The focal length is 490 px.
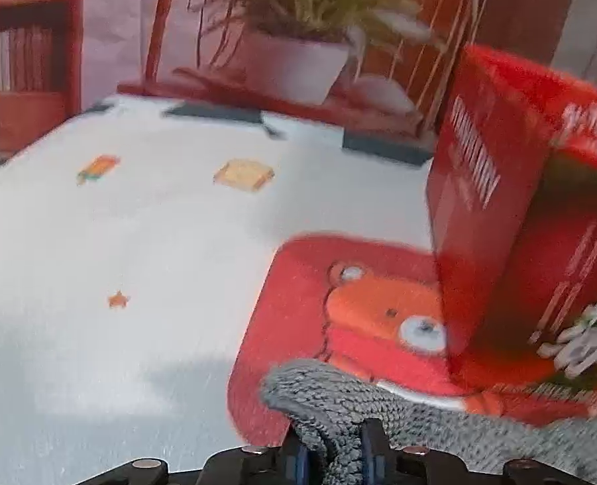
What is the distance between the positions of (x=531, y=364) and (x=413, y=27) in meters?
0.48

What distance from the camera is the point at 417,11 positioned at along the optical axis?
1.815 feet

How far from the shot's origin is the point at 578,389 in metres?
0.21

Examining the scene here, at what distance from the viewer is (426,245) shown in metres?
0.33

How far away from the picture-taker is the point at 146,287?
254 millimetres

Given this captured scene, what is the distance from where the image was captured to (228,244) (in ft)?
0.97

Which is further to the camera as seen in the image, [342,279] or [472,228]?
[342,279]

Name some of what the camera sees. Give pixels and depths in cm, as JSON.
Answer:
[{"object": "white patterned tablecloth", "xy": [44, 294], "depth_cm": 23.8}, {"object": "red bear mat", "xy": [342, 314], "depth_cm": 25.6}]

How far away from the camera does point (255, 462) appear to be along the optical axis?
96 millimetres

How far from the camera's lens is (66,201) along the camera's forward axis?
12.54 inches

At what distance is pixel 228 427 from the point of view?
0.19m

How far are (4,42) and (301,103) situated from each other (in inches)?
19.47

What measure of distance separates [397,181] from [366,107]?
0.25m

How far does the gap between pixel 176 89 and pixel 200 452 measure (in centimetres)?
58.8

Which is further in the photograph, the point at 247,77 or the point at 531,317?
the point at 247,77

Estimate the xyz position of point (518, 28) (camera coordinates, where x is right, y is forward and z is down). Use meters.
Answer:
(0.265, 0.536, -0.276)

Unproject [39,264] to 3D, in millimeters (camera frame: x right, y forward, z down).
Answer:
(-149, 258, 8)

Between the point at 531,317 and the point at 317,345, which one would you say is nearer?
the point at 531,317
